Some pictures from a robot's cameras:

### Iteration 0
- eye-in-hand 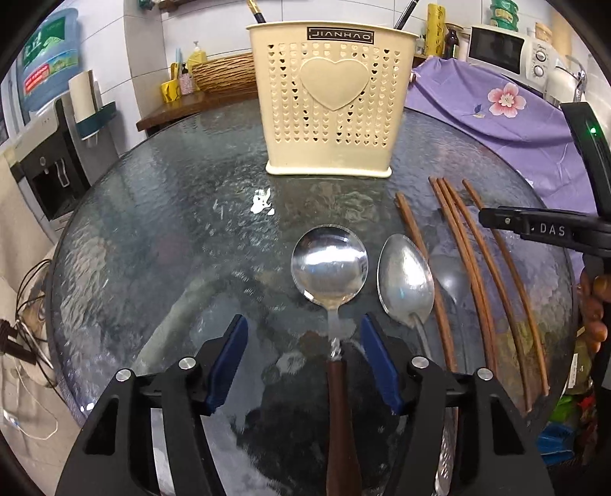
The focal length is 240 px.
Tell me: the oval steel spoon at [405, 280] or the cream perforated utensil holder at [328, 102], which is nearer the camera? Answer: the oval steel spoon
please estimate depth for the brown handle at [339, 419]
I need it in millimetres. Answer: 86 mm

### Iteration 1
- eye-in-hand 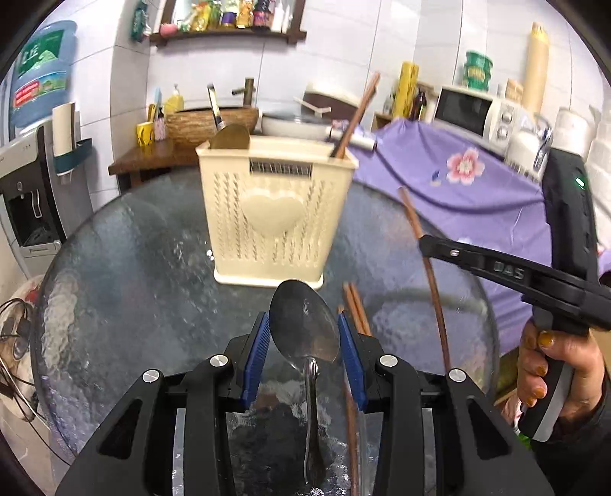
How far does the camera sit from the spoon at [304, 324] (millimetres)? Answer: 126 mm
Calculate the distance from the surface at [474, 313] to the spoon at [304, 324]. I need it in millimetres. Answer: 310 mm
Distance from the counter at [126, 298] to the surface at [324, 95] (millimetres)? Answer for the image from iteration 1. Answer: 1040 mm
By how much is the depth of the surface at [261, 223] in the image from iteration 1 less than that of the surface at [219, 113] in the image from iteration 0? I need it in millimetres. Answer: 225 mm

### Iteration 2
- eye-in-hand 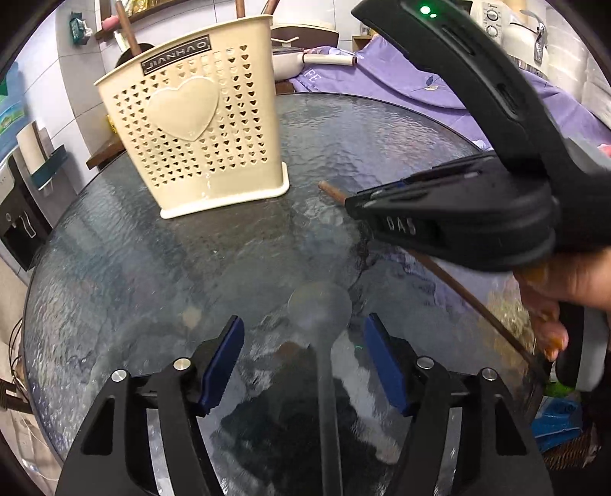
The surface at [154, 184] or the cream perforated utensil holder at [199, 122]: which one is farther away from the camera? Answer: the surface at [154, 184]
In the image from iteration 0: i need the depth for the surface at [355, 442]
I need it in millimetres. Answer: 85 mm
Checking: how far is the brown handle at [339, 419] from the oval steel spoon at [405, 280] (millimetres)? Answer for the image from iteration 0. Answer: 83 mm
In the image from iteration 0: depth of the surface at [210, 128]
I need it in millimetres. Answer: 368 mm
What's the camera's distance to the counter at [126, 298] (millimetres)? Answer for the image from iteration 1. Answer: 222 mm
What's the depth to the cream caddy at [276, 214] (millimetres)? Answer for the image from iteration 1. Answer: 214 mm
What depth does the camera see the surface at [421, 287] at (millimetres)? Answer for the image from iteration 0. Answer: 123 mm
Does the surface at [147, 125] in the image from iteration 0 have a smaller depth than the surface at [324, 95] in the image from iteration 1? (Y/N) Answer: Y
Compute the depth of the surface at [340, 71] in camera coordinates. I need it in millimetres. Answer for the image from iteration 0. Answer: 146 mm
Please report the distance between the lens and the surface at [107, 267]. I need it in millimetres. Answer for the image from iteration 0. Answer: 158 mm
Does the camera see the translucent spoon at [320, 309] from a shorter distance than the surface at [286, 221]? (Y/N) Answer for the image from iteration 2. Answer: Y
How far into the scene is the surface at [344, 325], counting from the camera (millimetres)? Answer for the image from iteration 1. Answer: 106 mm
